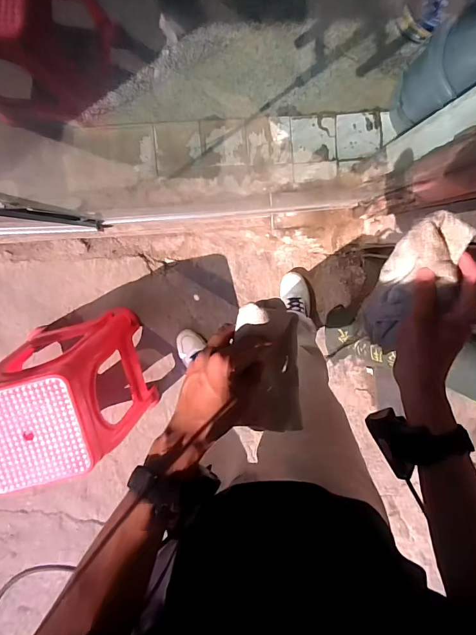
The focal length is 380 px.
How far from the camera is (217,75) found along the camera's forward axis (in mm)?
1142

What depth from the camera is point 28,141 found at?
1.284 m

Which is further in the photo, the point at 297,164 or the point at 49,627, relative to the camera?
the point at 297,164

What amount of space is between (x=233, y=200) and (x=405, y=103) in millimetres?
593

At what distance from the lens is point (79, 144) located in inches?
45.46

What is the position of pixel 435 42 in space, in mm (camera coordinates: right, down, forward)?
(483, -672, 853)

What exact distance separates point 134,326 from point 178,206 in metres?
0.421

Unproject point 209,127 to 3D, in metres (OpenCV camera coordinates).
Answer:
(-0.093, -0.614, 1.161)

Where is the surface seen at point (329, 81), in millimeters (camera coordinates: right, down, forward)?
(293, -760, 1140)

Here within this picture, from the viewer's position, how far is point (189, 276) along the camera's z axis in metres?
1.266

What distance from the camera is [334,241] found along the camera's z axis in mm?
1233

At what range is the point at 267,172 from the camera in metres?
1.195

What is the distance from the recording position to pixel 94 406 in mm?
969

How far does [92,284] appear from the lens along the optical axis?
4.122 ft

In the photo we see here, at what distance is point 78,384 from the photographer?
924 millimetres

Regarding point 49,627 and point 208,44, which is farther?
point 208,44

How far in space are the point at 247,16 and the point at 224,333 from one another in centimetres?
115.0

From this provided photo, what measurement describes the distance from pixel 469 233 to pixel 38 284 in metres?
1.235

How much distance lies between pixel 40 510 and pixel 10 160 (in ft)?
4.033

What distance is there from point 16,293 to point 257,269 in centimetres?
78.6

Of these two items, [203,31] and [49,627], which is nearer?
[49,627]
